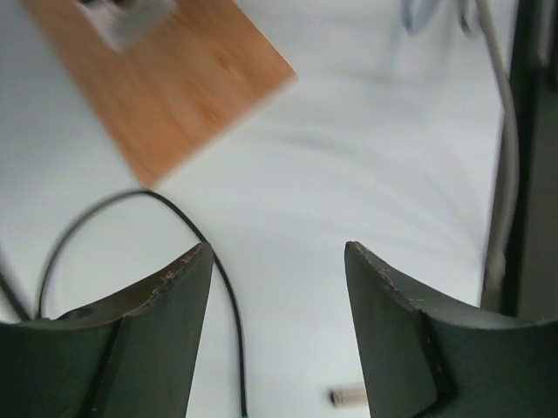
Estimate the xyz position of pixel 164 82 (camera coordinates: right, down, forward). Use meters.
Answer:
(-0.141, -0.155, 0.405)

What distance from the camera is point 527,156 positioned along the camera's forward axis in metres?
0.357

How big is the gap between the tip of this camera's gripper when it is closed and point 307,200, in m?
0.231

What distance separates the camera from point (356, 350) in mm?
348

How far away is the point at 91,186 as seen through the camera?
0.408 m

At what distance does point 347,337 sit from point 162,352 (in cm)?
29.3

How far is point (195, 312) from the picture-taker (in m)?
0.123

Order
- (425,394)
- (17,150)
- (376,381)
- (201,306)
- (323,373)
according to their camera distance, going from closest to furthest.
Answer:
1. (425,394)
2. (376,381)
3. (201,306)
4. (323,373)
5. (17,150)

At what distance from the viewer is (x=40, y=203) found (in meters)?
0.412

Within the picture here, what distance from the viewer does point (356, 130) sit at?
0.382m

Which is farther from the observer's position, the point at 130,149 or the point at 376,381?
the point at 130,149

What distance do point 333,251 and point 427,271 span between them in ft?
0.324

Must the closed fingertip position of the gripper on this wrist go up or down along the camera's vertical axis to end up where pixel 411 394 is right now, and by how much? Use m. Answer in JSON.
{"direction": "down", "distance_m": 0.024}

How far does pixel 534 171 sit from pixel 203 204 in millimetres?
357

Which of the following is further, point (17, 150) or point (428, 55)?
point (17, 150)

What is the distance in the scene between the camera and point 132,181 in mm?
403

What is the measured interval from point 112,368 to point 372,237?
0.325 m

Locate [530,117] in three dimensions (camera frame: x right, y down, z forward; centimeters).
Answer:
(26.7, -10.2, 36.2)

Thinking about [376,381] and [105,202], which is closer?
[376,381]

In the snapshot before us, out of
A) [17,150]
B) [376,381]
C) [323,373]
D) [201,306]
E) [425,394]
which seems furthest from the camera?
[17,150]

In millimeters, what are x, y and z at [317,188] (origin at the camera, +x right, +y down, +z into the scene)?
(40, -26, 377)

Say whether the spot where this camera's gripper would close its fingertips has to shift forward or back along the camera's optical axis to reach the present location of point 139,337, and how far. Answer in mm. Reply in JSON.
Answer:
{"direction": "back", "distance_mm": 73}

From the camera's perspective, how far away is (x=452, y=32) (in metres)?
0.385

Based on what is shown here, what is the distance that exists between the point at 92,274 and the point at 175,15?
0.330 metres

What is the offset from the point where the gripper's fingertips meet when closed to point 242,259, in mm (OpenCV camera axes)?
(-41, 35, 225)

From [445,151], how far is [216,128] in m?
0.254

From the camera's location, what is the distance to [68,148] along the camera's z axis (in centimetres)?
41.9
